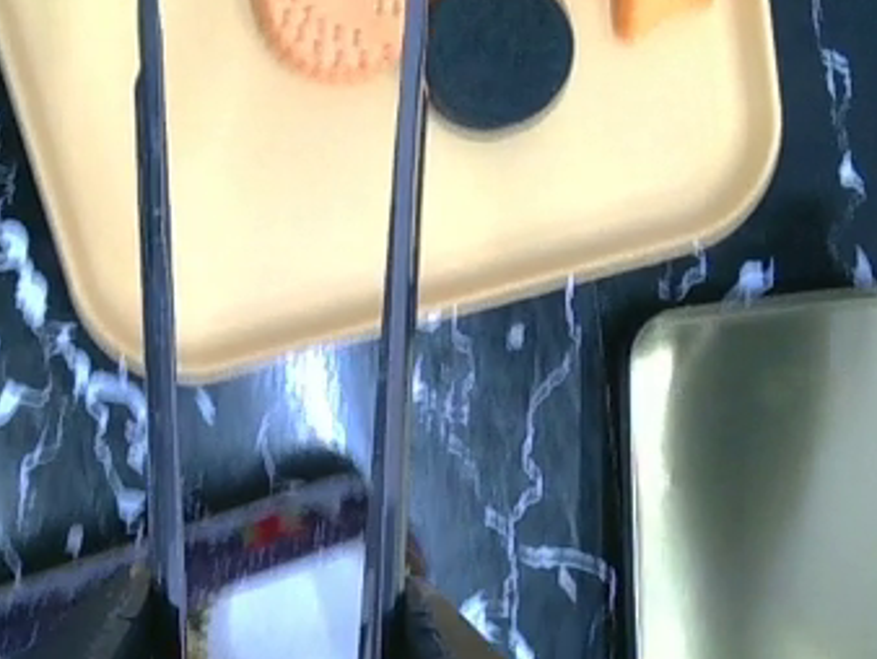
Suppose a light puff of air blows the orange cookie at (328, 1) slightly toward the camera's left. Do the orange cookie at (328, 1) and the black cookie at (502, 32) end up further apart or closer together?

Further apart

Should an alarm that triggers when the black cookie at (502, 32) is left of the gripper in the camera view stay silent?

Yes

